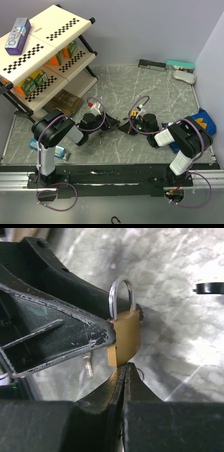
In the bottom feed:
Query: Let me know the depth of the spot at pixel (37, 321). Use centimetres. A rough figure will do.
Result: Its depth is about 14 cm.
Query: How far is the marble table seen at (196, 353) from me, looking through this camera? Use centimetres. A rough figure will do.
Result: Maybe 13 cm.
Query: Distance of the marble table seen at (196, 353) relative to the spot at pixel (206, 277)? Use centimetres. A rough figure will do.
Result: ~5 cm
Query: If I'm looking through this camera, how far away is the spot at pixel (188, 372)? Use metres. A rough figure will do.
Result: The depth is 0.13 m.
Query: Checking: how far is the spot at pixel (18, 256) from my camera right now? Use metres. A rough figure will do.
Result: Close to 0.17 m.
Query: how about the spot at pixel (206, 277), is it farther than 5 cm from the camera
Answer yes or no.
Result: Yes
